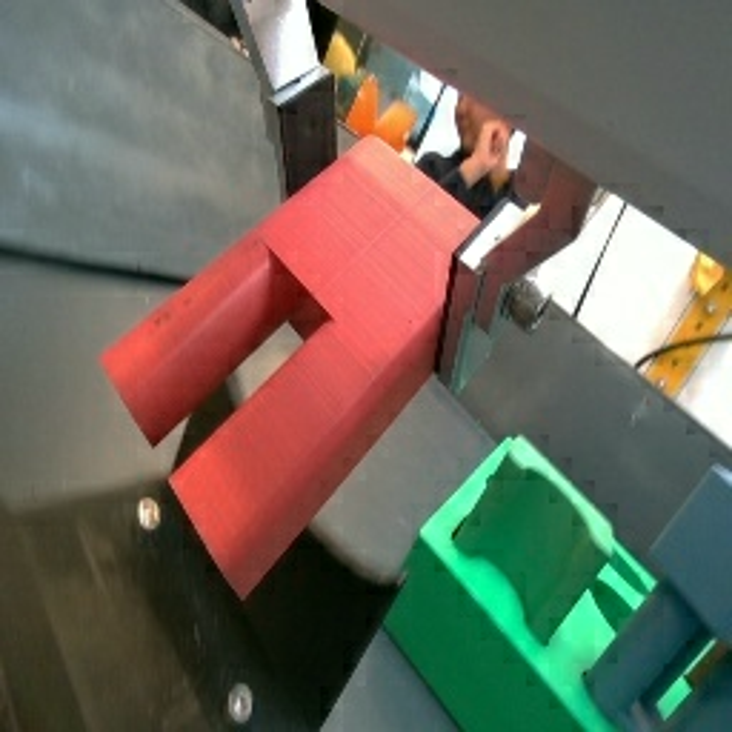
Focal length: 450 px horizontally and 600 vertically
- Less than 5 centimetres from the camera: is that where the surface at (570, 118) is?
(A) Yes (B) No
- (B)
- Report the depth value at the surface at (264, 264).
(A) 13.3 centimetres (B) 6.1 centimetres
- (A)
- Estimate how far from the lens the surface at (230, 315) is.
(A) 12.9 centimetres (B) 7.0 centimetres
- (A)
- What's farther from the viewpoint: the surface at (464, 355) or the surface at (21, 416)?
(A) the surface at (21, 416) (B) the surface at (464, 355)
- (A)
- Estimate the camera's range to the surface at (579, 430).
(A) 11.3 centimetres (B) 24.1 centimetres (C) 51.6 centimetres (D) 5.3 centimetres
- (C)
